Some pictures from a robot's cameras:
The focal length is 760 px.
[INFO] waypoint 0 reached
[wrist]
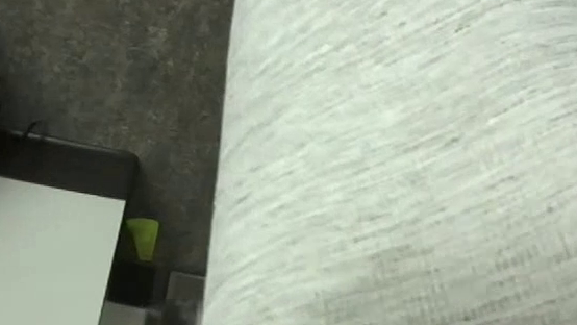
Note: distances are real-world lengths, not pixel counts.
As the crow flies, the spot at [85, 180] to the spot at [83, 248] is 21 cm.
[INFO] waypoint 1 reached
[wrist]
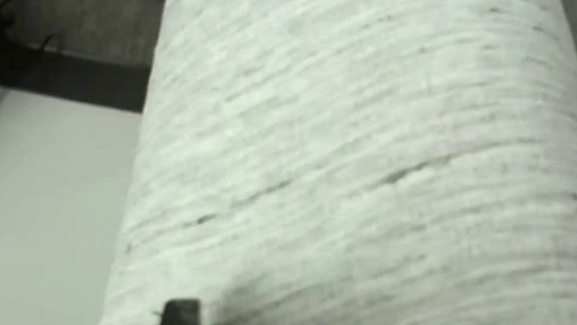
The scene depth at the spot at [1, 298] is 143 cm.
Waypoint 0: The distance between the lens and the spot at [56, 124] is 186 cm.
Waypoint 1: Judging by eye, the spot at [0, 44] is 179 cm from the camera.
